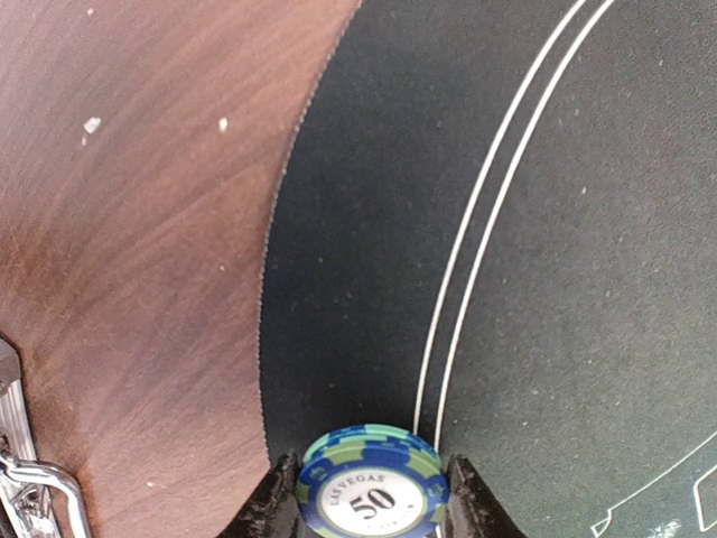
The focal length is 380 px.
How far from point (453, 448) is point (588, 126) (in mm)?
96

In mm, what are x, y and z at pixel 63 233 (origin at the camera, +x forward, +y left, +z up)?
(107, 112, 17)

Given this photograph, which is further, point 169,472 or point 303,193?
point 169,472

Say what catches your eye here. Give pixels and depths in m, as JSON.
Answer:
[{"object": "black mat", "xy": [370, 224], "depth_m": 0.091}, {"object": "wooden table", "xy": [136, 281], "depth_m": 0.105}]

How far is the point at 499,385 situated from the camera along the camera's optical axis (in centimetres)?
9.5

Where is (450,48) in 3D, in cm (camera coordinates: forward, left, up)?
(7.9, -2.0, 5.7)

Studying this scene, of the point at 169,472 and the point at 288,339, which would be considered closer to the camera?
the point at 288,339

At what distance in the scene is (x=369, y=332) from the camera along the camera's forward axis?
97 millimetres

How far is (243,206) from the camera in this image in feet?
0.32

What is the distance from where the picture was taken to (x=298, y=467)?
0.309ft

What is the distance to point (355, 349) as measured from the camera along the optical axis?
0.10 meters

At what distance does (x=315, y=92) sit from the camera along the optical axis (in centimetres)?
8.5

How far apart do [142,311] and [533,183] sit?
0.395ft

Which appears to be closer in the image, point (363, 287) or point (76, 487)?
point (363, 287)

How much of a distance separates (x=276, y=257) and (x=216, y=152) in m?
0.03

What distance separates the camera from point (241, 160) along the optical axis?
93 millimetres

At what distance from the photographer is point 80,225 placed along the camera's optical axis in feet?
0.34

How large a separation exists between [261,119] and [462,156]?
0.171 feet
